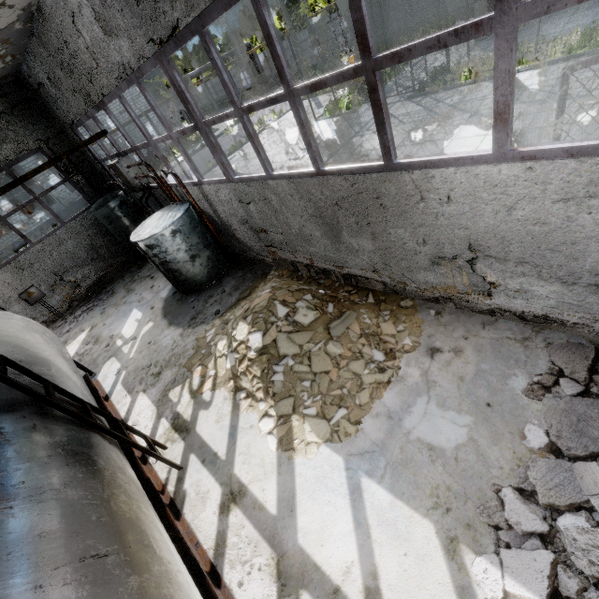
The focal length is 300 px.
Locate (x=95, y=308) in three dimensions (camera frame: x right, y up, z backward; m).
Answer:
(-7.93, -0.35, -11.66)

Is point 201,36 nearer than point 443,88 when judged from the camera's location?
Yes

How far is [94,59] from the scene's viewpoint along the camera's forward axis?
6.58 metres

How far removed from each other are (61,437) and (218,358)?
338 cm

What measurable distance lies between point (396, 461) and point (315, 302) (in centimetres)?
311

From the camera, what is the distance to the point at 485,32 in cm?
262

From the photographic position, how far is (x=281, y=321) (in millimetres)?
5789

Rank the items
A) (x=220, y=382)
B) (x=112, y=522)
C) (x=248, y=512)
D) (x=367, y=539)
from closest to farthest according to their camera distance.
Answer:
(x=112, y=522) → (x=367, y=539) → (x=248, y=512) → (x=220, y=382)

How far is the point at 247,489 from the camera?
4.55 meters

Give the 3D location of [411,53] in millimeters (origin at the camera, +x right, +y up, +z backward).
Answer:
(1141, 2506, -3055)

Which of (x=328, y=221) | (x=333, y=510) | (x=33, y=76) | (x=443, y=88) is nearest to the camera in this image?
(x=333, y=510)

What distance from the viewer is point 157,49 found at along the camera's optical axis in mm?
5156

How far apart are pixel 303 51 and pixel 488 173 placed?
44690mm

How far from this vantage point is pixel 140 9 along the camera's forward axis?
4.75 m

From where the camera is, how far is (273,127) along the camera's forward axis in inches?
873

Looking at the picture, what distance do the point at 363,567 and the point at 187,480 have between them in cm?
308

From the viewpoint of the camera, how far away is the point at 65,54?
23.5ft

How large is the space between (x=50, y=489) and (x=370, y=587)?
3363 millimetres

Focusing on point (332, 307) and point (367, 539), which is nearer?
point (367, 539)

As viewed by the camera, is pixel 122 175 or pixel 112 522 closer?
pixel 112 522

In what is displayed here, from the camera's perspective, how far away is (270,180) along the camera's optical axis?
5879 mm

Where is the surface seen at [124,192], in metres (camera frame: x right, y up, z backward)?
(-6.34, 3.89, -10.88)

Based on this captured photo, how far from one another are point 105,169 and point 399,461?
45.2ft
